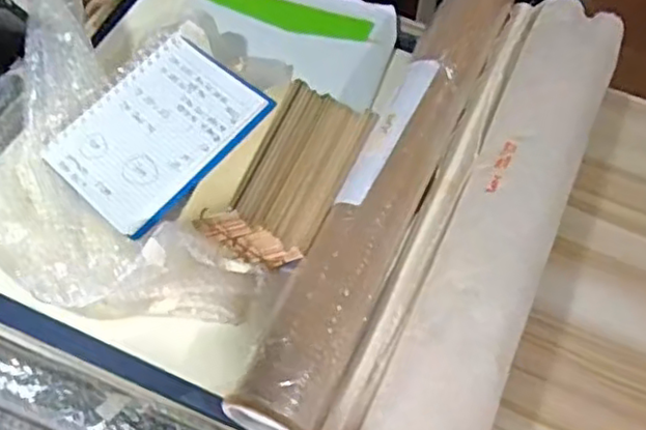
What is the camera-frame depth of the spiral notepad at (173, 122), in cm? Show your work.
Edges: (86, 201), (222, 65)
True span across the line of sight ≈ 21.5 cm
Span in pixels = √((222 − 86)² + (201 − 65)²) = 192 px
Focal length ≈ 700 px
Depth = focal length × true span / span in pixels = 700 × 21.5 / 192 = 78.4 cm
